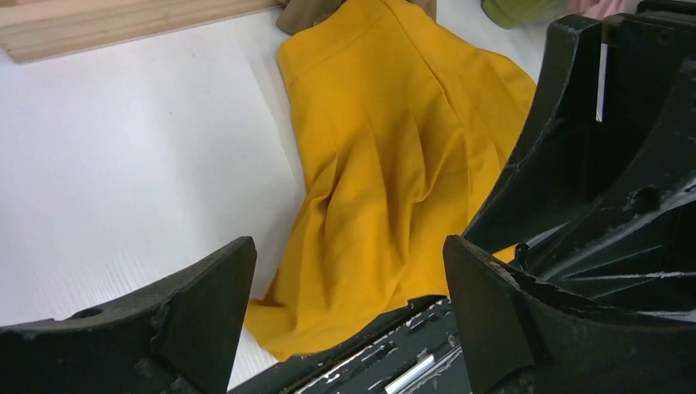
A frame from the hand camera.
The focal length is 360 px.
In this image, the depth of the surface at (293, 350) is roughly 31.7 centimetres.
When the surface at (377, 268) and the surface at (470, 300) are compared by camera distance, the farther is the surface at (377, 268).
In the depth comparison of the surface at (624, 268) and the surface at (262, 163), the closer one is the surface at (624, 268).
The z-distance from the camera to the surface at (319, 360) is 36.5 centimetres.
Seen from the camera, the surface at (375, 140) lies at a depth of 38.4 centimetres.
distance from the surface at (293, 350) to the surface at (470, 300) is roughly 24.6 centimetres
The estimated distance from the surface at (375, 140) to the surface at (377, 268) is 13.6 centimetres.
